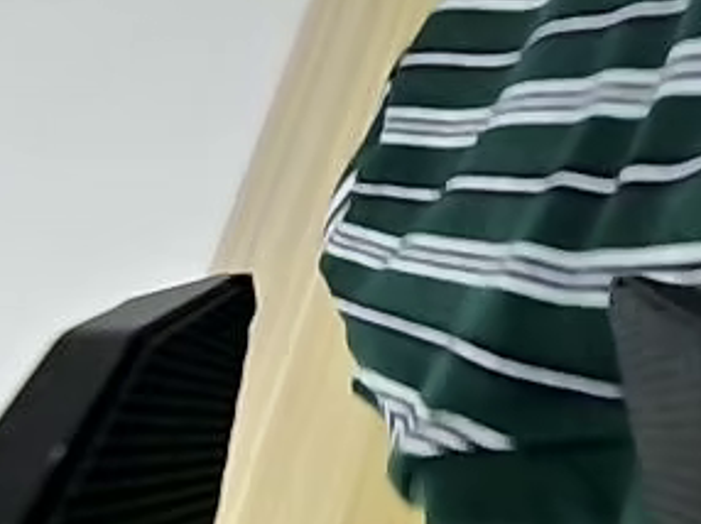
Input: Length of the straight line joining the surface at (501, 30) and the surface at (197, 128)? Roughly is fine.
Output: Around 17 inches, point to point.
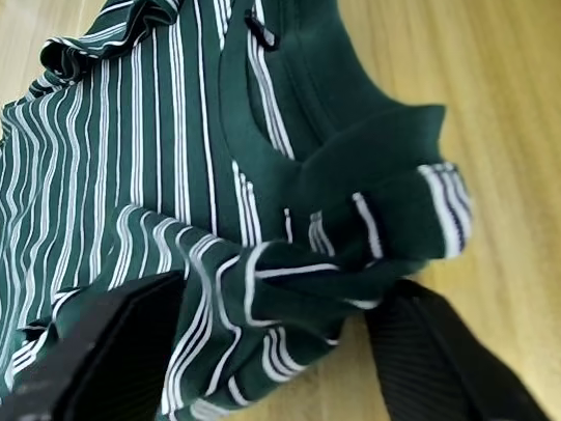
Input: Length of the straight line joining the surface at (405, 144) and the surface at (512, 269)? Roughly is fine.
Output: Around 2 inches, point to point.
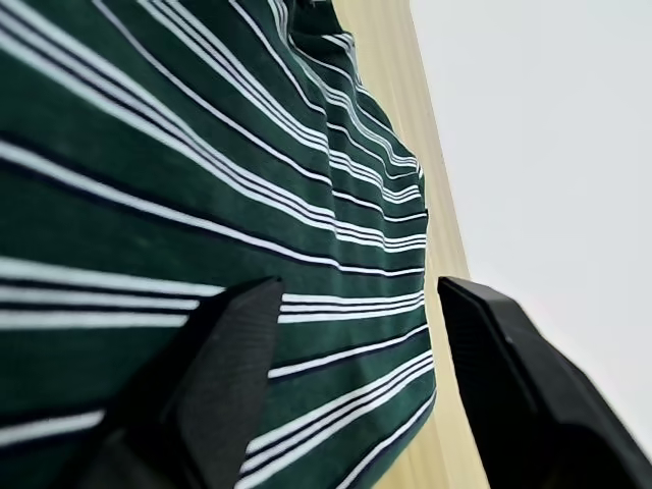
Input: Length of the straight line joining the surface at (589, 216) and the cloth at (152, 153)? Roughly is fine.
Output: Around 25 inches, point to point.
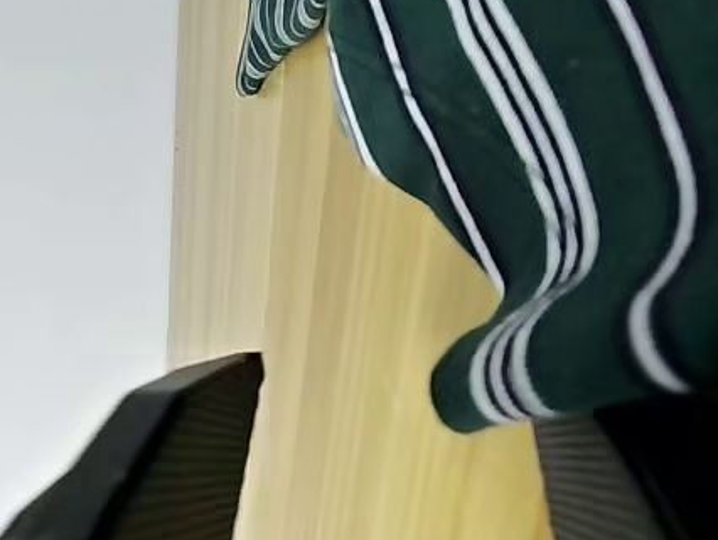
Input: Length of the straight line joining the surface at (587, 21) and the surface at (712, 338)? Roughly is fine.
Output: Around 2 inches, point to point.
